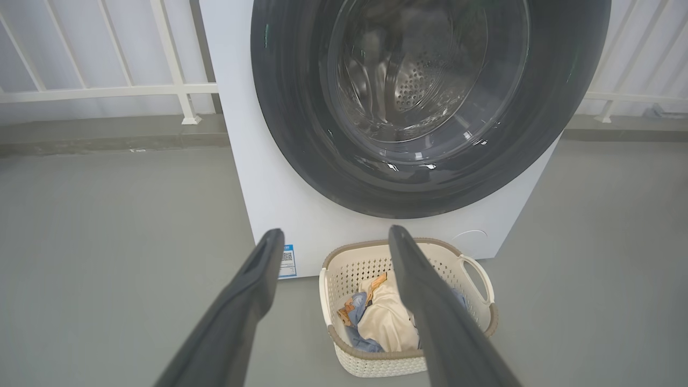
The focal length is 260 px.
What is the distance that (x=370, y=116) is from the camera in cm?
44.7

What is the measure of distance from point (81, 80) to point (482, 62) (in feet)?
4.485

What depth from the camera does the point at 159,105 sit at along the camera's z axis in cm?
114.8

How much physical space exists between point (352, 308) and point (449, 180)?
0.310 metres

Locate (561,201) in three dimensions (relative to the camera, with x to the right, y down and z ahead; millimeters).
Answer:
(752, 48, 901)

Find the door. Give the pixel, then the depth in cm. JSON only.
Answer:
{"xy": [290, 107], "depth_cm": 36.0}

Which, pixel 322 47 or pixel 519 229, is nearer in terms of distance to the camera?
pixel 322 47

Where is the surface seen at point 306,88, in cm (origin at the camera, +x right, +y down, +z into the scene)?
(-5.0, -13.5, 36.3)

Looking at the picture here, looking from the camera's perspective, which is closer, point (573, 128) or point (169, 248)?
point (169, 248)

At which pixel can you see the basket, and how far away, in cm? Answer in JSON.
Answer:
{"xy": [344, 268], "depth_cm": 55.0}

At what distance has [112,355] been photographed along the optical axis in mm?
460

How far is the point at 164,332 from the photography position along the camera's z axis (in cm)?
49.9

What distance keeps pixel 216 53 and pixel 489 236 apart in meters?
0.648

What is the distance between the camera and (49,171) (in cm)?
96.9

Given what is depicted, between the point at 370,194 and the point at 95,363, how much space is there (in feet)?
1.871

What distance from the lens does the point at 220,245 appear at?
0.685 meters

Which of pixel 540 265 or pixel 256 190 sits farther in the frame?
pixel 540 265

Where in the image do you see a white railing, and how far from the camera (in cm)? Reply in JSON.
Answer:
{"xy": [107, 92], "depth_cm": 102.8}

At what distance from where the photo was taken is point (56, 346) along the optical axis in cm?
46.0

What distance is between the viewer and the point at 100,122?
1.142 m
